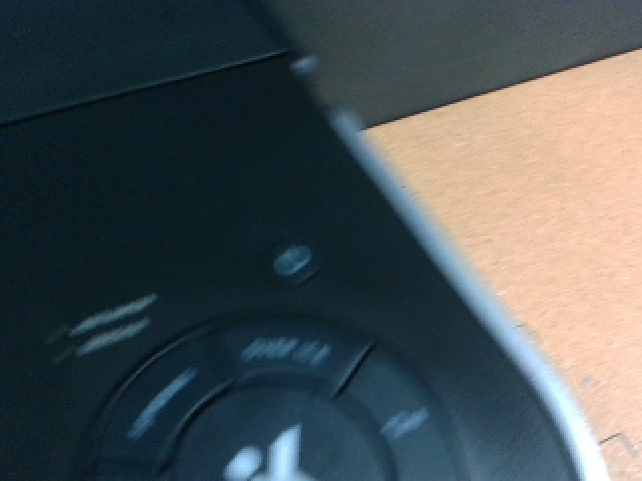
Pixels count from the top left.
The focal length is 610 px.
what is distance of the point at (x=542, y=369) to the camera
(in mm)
125 mm
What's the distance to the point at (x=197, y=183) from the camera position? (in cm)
14.4 cm
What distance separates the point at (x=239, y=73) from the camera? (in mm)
166 mm
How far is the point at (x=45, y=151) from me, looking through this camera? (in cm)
14.6 cm
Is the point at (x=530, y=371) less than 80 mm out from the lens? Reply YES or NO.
NO
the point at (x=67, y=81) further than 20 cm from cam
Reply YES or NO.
NO
